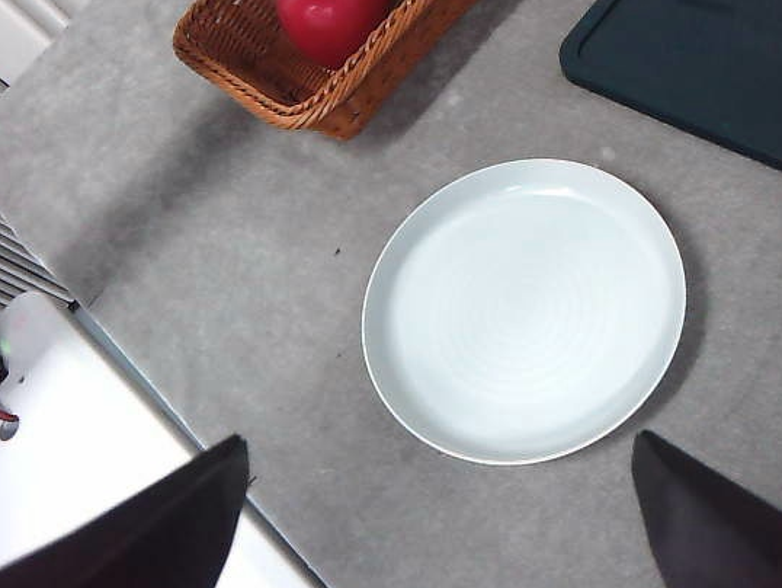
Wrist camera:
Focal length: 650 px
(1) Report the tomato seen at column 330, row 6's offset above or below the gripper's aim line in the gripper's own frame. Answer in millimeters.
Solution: Up 94 mm.
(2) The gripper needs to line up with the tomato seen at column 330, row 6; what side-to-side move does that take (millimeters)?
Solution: Left 76 mm.
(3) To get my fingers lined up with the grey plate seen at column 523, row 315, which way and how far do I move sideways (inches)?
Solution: Right 1.9 in.
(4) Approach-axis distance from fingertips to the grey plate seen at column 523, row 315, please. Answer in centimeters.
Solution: 24.6 cm.
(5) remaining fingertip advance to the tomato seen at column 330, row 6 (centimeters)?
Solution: 39.7 cm.
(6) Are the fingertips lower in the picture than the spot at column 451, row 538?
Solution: No.
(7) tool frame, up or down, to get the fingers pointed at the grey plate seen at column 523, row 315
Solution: Down.
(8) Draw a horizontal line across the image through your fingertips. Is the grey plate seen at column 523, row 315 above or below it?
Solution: Above.
